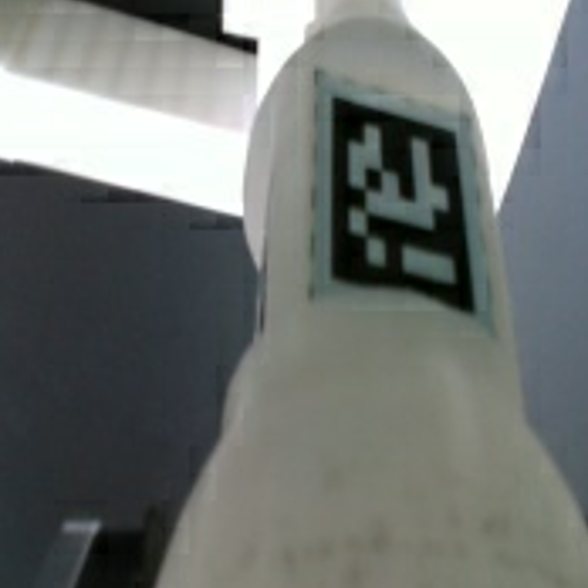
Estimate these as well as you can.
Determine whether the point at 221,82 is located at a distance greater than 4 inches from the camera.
yes
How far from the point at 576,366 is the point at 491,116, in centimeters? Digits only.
13.9
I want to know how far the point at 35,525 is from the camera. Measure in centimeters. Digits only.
33.8
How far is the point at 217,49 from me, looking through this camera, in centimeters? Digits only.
19.9
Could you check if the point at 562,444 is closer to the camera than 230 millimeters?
no
